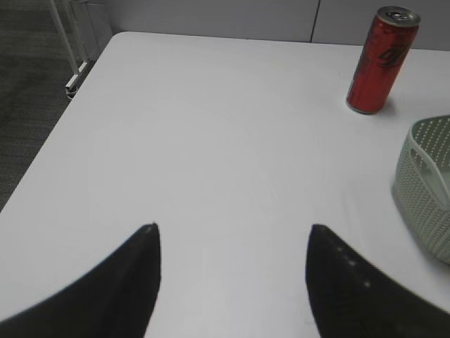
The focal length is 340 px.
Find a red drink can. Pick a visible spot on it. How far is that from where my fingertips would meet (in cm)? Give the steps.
Where the fingertips would meet: pixel (233, 252), depth ≈ 12.0 cm
Red drink can: pixel (392, 32), depth ≈ 43.3 cm
Forward = object depth - fingertip depth = 43.3 - 12.0 = 31.3 cm
Right of the fingertips ≈ 20.4 cm
Down from the fingertips ≈ -19.0 cm
Distance = sqrt(forward^2 + right^2 + down^2) = sqrt(31.3^2 + 20.4^2 + (-19.0)^2) = 41.9 cm
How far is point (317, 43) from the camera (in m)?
0.672
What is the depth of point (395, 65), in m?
0.467
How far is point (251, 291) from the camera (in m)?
0.349
